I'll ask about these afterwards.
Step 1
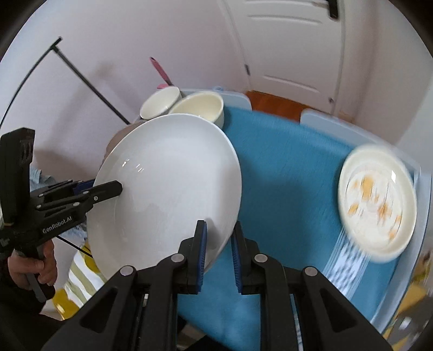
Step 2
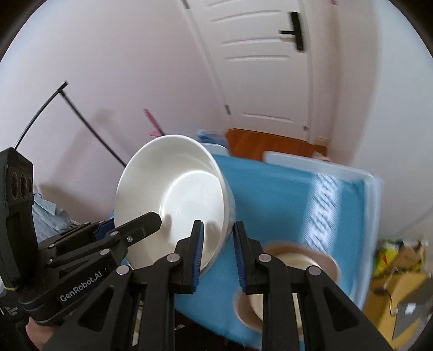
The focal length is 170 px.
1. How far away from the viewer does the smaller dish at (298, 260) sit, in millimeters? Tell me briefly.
243 millimetres from the camera.
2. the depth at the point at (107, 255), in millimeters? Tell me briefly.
Its depth is about 85 millimetres.
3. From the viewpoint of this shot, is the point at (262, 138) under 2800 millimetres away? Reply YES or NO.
YES
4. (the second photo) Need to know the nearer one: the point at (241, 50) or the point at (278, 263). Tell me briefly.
The point at (278, 263) sits closer.
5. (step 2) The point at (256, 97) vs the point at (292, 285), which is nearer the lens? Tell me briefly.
That would be the point at (292, 285).
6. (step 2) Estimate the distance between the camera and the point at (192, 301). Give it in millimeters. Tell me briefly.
That's 278 millimetres.
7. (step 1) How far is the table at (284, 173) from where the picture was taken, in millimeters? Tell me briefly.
235 millimetres, roughly.
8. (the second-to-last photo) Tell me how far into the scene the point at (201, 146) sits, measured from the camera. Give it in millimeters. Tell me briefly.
It's 141 millimetres away.
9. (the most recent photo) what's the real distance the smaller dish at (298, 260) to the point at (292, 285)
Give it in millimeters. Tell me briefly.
Best guess: 224 millimetres.
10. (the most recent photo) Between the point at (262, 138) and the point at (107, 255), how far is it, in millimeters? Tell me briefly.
Roughly 1639 millimetres.
